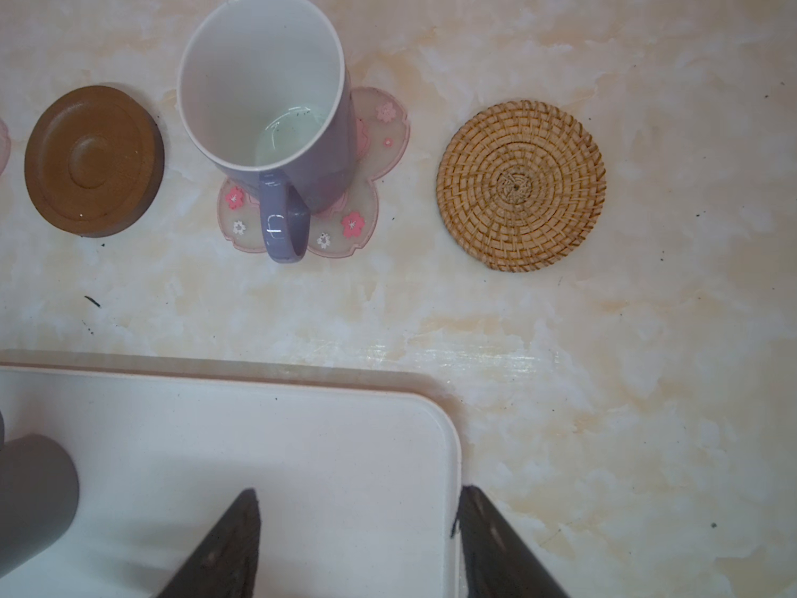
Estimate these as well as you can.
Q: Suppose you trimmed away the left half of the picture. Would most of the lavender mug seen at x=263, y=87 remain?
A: No
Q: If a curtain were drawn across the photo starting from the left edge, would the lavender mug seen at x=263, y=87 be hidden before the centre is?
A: Yes
